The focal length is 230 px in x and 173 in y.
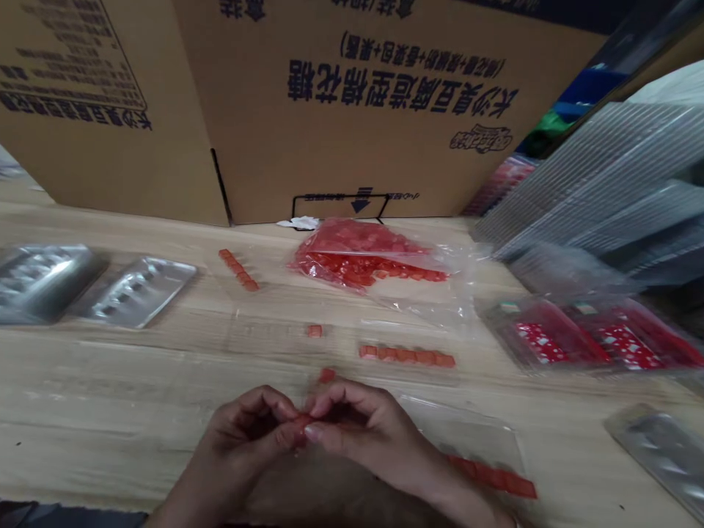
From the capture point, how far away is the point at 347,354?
33.8 cm

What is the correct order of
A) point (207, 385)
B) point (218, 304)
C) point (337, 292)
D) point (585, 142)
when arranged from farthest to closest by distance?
point (585, 142) → point (337, 292) → point (218, 304) → point (207, 385)

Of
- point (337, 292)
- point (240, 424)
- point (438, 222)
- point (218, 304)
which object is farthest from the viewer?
point (438, 222)

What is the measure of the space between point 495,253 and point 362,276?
354 mm

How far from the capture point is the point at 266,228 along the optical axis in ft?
1.662

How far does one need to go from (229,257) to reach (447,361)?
1.366 feet

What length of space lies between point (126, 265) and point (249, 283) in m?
0.219

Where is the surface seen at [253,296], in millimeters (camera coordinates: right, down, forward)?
(-167, 73, 373)

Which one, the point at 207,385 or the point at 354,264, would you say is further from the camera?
the point at 354,264

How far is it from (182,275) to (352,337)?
12.39 inches

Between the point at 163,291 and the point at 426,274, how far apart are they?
479 millimetres

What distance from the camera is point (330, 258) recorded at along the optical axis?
16.38 inches

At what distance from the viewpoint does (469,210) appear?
77.0cm

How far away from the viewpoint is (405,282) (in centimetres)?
47.9

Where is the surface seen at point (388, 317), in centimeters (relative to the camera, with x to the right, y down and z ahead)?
(5.6, 11.6, 39.3)

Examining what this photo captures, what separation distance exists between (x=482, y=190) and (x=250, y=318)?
2.340 ft

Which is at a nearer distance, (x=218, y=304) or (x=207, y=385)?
(x=207, y=385)

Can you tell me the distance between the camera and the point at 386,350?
338 mm

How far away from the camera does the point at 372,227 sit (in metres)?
0.498

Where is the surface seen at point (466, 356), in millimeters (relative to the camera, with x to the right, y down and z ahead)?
(171, 187, 385)

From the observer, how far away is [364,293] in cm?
41.1

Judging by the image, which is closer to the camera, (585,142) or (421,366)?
(421,366)

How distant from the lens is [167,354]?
27.1 centimetres
